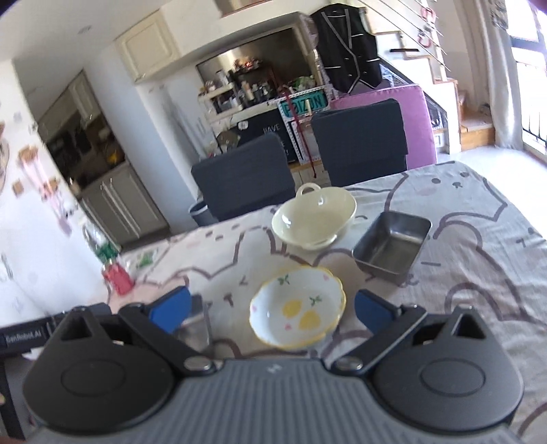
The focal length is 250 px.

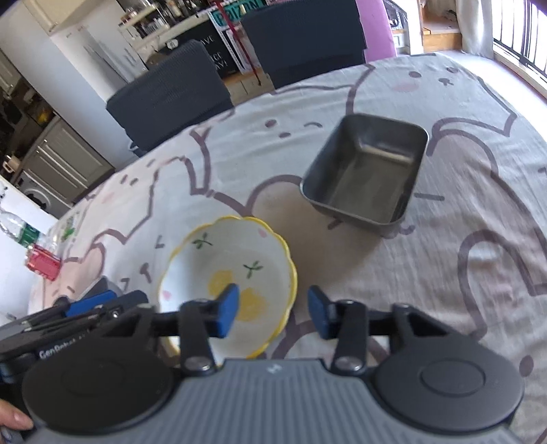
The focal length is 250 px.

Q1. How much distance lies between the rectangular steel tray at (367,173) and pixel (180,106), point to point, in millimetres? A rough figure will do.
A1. roughly 743mm

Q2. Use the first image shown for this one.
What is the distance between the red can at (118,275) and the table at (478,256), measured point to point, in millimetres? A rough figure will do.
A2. roughly 846mm

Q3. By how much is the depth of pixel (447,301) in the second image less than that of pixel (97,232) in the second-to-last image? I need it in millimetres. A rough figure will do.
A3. 460mm

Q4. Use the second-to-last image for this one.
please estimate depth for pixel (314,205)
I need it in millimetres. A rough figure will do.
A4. roughly 581mm

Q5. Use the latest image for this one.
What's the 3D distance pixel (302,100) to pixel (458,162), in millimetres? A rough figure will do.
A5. roughly 274mm

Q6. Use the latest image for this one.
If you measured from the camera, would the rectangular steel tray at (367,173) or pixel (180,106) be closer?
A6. the rectangular steel tray at (367,173)

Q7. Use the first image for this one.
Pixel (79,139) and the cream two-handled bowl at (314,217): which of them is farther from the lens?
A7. pixel (79,139)

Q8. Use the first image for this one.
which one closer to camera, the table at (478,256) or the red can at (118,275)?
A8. the table

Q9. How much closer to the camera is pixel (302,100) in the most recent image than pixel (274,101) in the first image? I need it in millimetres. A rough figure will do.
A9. 1454mm

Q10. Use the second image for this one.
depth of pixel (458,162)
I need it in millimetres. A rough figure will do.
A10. roughly 245mm

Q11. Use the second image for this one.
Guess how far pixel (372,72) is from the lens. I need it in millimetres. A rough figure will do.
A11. roughly 377mm

